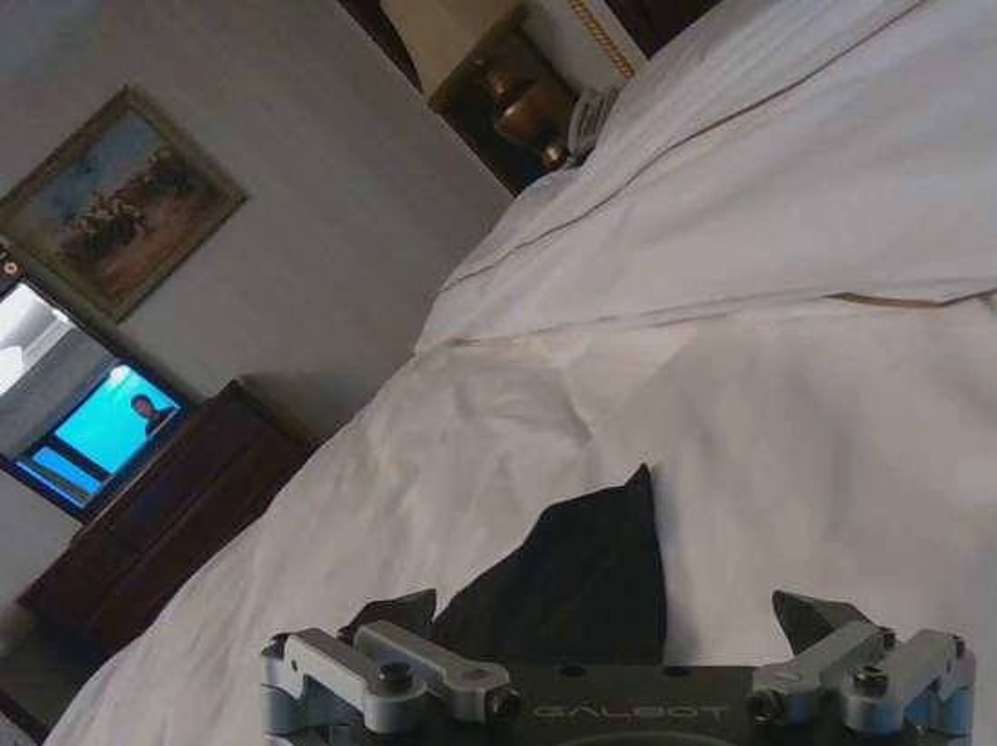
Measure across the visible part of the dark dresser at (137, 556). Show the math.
Real size ≈ 118.4 cm
Edge pixels: (61, 639), (270, 413)
Size in the image = √((270 − 61)² + (639 − 413)²) = 308 px
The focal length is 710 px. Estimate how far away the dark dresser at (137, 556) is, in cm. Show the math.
Depth = focal length × real size / size in the image = 710 × 118.4 / 308 = 272.9 cm
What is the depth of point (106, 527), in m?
2.74
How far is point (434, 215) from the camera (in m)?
3.52
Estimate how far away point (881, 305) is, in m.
0.39
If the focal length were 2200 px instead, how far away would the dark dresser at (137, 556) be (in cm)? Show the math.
Depth = focal length × real size / size in the image = 2200 × 118.4 / 308 = 845.7 cm
